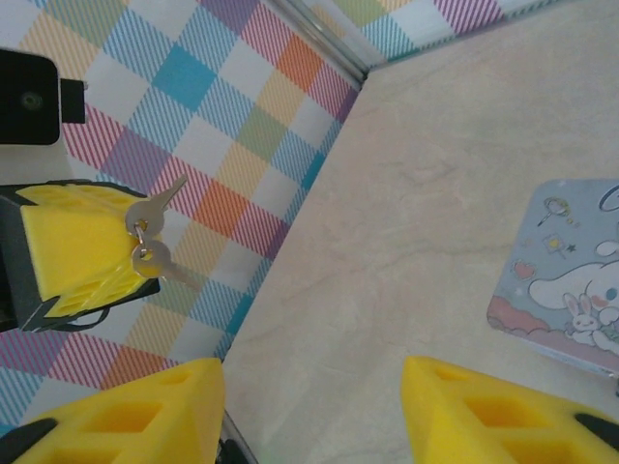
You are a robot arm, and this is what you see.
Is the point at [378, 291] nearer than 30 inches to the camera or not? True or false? True
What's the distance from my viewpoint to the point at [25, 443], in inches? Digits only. 2.3
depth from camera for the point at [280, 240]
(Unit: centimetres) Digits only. 82.6
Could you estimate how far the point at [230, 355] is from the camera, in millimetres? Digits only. 700
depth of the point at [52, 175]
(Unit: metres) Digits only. 0.198
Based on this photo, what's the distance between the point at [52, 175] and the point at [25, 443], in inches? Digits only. 7.0
